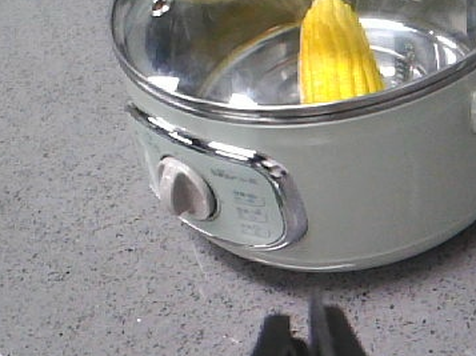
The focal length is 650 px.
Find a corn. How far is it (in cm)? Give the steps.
Pixel: (340, 71)
Edge pixels: (300, 51), (366, 38)
Apparent size = √((366 − 300)² + (51 − 38)²) = 67 px
Real size ≈ 4.2 cm
Depth = focal length × real size ÷ apparent size = 650 × 4.2 ÷ 67 = 40.7 cm
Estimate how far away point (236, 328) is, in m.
0.385
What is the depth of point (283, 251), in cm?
35.9
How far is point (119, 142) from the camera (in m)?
0.521
